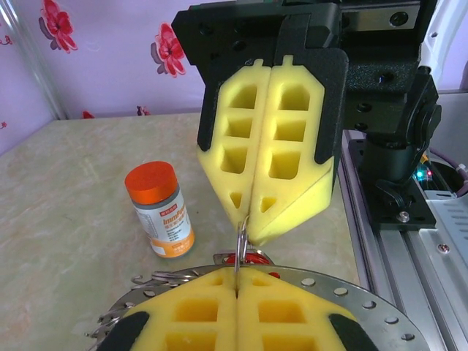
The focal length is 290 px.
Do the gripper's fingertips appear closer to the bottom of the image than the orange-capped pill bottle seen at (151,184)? Yes.
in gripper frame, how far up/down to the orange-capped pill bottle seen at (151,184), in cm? It's 7.4cm down.
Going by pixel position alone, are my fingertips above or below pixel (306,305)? The fingertips appear above pixel (306,305) in the picture.
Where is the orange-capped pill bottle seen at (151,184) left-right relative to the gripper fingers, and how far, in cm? 8.6cm left or so.
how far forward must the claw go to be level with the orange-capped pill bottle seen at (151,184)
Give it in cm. 17.3cm in the pointing direction.
